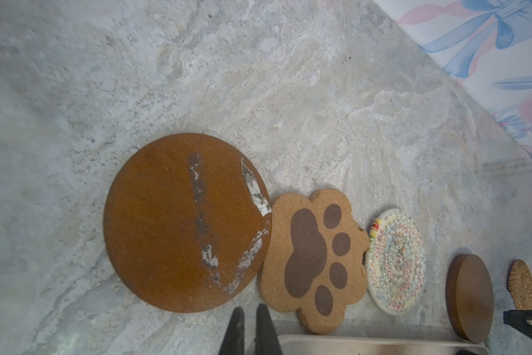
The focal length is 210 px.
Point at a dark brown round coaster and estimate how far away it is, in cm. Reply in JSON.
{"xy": [186, 213], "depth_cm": 13.2}
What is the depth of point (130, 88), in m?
0.141
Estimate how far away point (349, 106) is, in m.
0.234
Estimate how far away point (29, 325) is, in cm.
11.0
